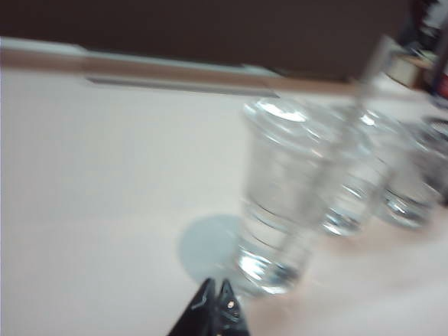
[request] Report the depth value at the large coffee cup @ 284,190.
[reply] Depth: 26 centimetres.
[request] Please check if the fingers are aligned to the large coffee cup @ 284,190 within 5 centimetres.
[reply] no
